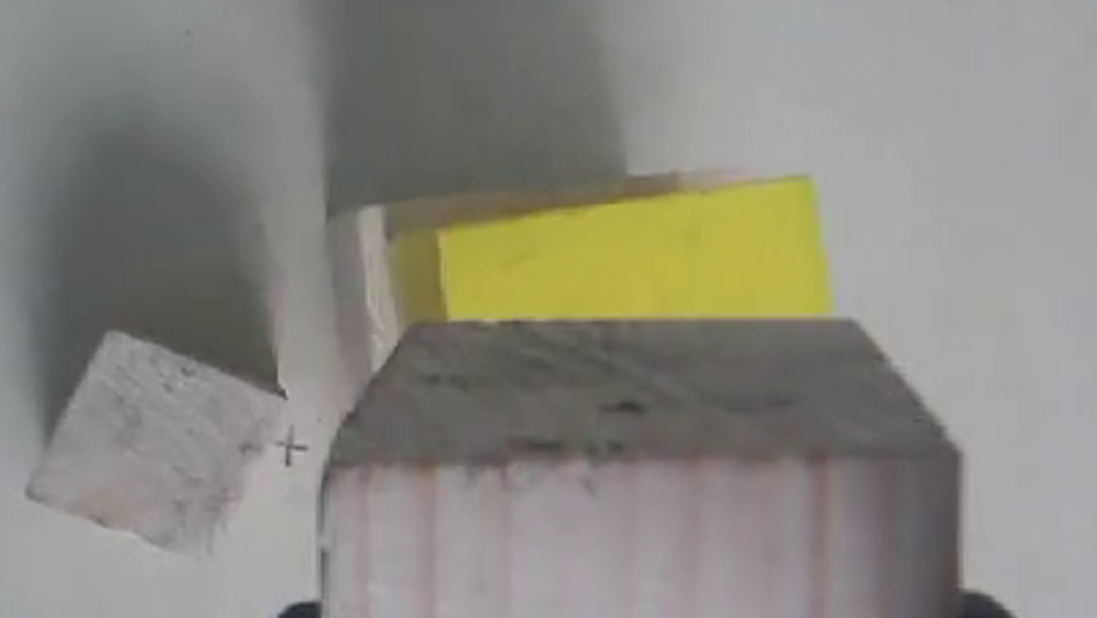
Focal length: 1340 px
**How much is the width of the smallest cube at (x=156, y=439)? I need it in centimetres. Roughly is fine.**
4 centimetres

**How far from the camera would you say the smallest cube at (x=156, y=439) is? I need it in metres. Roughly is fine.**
0.28 metres

